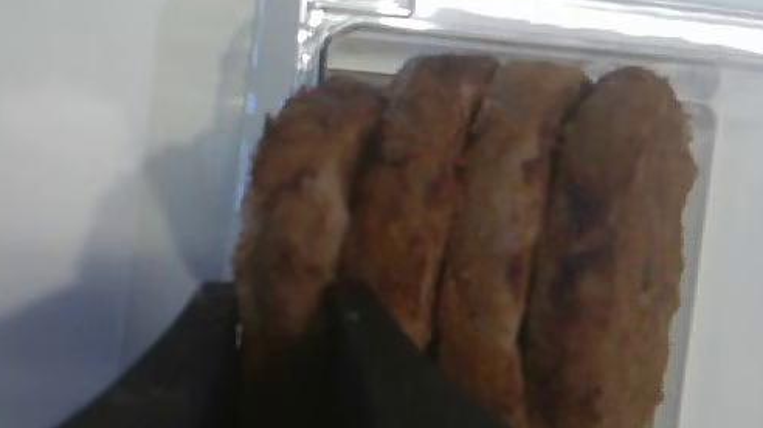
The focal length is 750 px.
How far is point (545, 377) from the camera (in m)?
0.136
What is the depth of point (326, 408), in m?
0.115
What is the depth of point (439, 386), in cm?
8.5
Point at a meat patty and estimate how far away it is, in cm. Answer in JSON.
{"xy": [504, 177], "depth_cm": 13.4}
